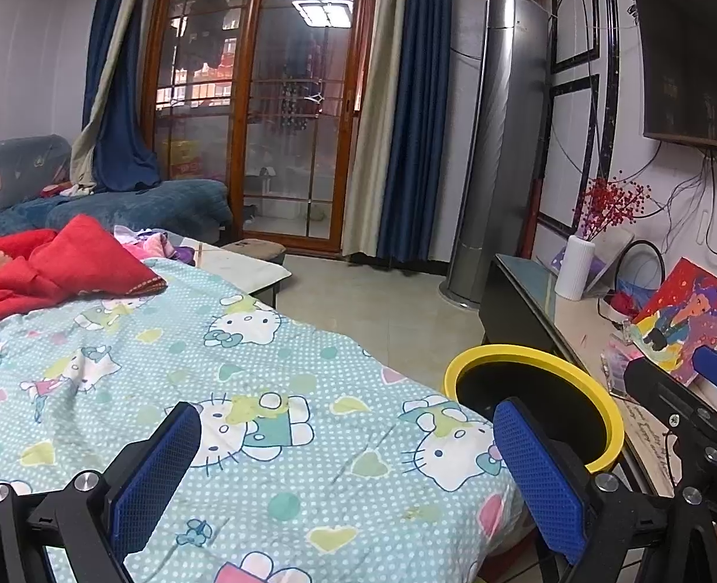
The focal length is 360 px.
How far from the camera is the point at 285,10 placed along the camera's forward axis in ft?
6.411

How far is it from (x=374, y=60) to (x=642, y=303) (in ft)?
5.897

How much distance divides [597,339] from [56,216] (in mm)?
2478

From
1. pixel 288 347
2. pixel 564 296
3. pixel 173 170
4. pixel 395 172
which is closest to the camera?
pixel 288 347

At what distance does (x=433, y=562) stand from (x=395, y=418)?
5.42 inches

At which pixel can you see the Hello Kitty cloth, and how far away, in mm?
(227, 405), 287 mm

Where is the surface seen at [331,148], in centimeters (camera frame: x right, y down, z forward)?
(-18.1, -98.6, 233.6)

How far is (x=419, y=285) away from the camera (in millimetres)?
2148

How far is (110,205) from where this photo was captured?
58.74 inches

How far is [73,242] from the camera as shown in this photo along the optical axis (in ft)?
1.349

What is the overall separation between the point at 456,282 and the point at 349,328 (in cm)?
74.0

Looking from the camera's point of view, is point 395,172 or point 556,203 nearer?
point 556,203

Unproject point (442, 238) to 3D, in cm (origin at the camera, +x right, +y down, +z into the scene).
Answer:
(54.2, -34.5, 226.2)

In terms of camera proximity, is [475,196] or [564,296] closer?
[564,296]

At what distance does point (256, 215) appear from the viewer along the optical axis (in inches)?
101.98

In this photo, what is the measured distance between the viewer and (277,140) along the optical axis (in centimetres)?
235.0

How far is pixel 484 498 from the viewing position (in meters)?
0.217

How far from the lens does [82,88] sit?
6.533 ft
